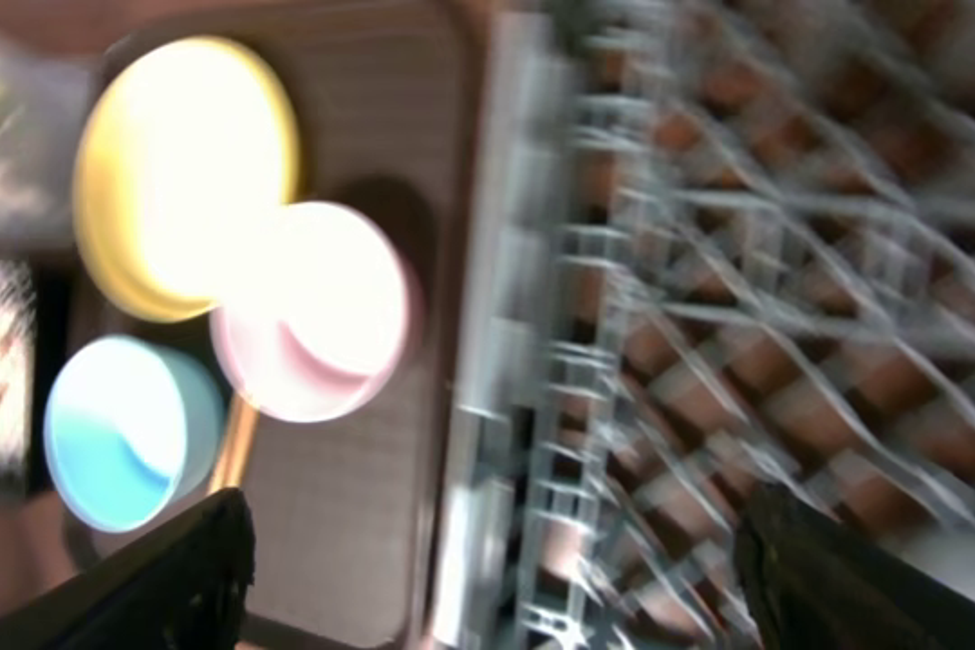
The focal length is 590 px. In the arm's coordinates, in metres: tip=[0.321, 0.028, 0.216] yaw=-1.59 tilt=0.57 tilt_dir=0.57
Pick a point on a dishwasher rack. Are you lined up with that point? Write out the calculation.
Dishwasher rack: pixel (770, 307)
Going straight down, the gripper lands at: (630, 405)
Gap right in the picture ~ 0.065 m
Gap up in the picture ~ 0.049 m
Picture right, in the arm's axes = (cos(yaw), sin(yaw)) = (cos(-1.59), sin(-1.59)) = (-0.019, -1.000)
Picture up, in the arm's axes = (-sin(yaw), cos(yaw)) = (1.000, -0.019)
Move = gap right * picture right + gap up * picture up = 0.065 * (-0.019, -1.000) + 0.049 * (1.000, -0.019) = (0.048, -0.066) m
Goal = tip + move = (0.321, 0.028) + (0.048, -0.066) = (0.369, -0.038) m
Length of the move = sqrt(0.048**2 + (-0.066)**2) = 0.082 m
Lined up (within 0.02 m)? 0.082 >= 0.02, so no
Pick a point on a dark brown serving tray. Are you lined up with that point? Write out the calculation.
Dark brown serving tray: pixel (372, 62)
Going straight down, the gripper lands at: (630, 405)
Gap right in the picture ~ -0.154 m
Gap up in the picture ~ 0.203 m
Picture right, in the arm's axes = (cos(yaw), sin(yaw)) = (cos(-1.59), sin(-1.59)) = (-0.019, -1.000)
Picture up, in the arm's axes = (-sin(yaw), cos(yaw)) = (1.000, -0.019)
Move = gap right * picture right + gap up * picture up = -0.154 * (-0.019, -1.000) + 0.203 * (1.000, -0.019) = (0.206, 0.150) m
Goal = tip + move = (0.321, 0.028) + (0.206, 0.150) = (0.527, 0.178) m
Length of the move = sqrt(0.206**2 + 0.150**2) = 0.255 m
Lined up (within 0.02 m)? 0.255 >= 0.02, so no
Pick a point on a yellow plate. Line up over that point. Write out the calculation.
Yellow plate: pixel (188, 150)
Going straight down, the gripper lands at: (630, 405)
Gap right in the picture ~ -0.300 m
Gap up in the picture ~ 0.163 m
Picture right, in the arm's axes = (cos(yaw), sin(yaw)) = (cos(-1.59), sin(-1.59)) = (-0.019, -1.000)
Picture up, in the arm's axes = (-sin(yaw), cos(yaw)) = (1.000, -0.019)
Move = gap right * picture right + gap up * picture up = -0.300 * (-0.019, -1.000) + 0.163 * (1.000, -0.019) = (0.169, 0.297) m
Goal = tip + move = (0.321, 0.028) + (0.169, 0.297) = (0.490, 0.325) m
Length of the move = sqrt(0.169**2 + 0.297**2) = 0.342 m
Lined up already (within 0.02 m)? 0.342 >= 0.02, so no
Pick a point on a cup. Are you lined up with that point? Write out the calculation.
Cup: pixel (132, 432)
Going straight down, the gripper lands at: (630, 405)
Gap right in the picture ~ -0.349 m
Gap up in the picture ~ -0.036 m
Picture right, in the arm's axes = (cos(yaw), sin(yaw)) = (cos(-1.59), sin(-1.59)) = (-0.019, -1.000)
Picture up, in the arm's axes = (-sin(yaw), cos(yaw)) = (1.000, -0.019)
Move = gap right * picture right + gap up * picture up = -0.349 * (-0.019, -1.000) + (-0.036) * (1.000, -0.019) = (-0.029, 0.350) m
Goal = tip + move = (0.321, 0.028) + (-0.029, 0.350) = (0.292, 0.378) m
Length of the move = sqrt((-0.029)**2 + 0.350**2) = 0.351 m
Lined up (within 0.02 m)? 0.351 >= 0.02, so no
